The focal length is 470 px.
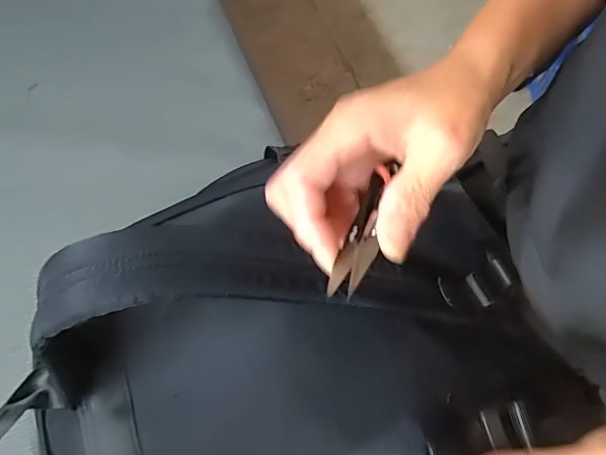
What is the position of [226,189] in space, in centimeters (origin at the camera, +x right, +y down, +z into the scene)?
(-5.2, -2.7, 34.8)

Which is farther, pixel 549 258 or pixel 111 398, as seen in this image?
pixel 111 398

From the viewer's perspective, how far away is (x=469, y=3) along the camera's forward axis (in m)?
1.42

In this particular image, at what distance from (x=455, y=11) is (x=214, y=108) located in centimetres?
126.0

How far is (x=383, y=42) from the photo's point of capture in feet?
4.67

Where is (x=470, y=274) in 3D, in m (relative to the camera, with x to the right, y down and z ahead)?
(0.128, 0.035, 0.341)

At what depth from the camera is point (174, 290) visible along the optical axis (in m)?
0.24

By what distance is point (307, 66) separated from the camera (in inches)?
55.20

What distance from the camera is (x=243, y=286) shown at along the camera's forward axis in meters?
0.25

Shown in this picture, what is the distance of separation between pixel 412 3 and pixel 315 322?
56.94 inches

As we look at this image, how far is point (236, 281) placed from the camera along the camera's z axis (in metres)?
0.25

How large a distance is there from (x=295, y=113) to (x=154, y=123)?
926 millimetres

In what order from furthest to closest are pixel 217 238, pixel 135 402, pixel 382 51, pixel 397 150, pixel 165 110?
pixel 382 51 > pixel 165 110 > pixel 135 402 > pixel 217 238 > pixel 397 150

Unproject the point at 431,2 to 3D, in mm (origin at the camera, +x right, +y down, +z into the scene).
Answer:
(414, -716, 1465)

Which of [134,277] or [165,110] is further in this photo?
[165,110]

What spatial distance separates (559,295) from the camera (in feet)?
0.74

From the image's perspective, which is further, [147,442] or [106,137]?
[106,137]

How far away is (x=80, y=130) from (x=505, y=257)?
385mm

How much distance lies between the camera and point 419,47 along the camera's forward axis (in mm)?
1405

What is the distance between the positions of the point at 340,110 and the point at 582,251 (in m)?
0.12

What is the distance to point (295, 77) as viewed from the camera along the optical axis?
139.2 centimetres

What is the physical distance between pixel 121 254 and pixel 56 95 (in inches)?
10.74

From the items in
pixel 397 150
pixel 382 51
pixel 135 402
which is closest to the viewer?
pixel 397 150
